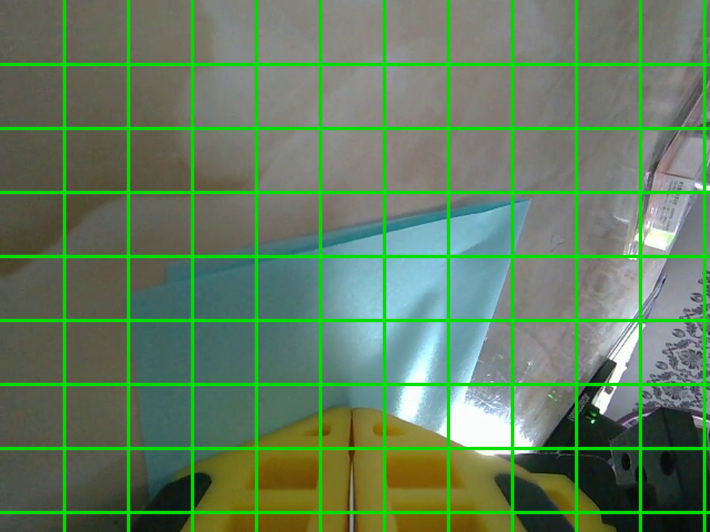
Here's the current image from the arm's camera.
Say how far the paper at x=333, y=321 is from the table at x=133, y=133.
46 mm
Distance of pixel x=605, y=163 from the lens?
167 mm
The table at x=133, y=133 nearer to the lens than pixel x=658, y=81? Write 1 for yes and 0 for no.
1
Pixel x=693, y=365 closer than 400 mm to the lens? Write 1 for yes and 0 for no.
0
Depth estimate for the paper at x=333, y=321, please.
78 mm
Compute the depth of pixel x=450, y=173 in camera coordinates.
88 mm
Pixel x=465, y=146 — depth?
89 mm
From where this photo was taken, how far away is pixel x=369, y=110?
65 mm
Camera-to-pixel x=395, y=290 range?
89 mm
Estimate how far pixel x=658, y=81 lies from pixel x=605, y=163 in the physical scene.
49 mm
